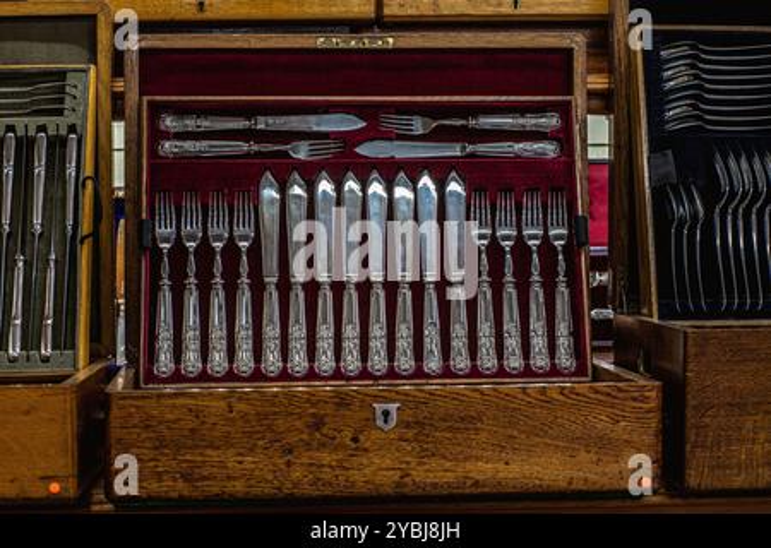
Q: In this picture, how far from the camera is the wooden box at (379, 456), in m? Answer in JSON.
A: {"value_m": 1.151}
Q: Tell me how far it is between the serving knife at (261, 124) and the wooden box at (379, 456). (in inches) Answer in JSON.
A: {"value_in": 14.5}
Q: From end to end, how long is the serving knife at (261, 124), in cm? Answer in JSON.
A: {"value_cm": 20.7}
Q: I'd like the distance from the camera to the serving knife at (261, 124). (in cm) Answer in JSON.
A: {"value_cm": 130.2}
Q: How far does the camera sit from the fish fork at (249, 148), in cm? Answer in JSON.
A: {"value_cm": 130.3}
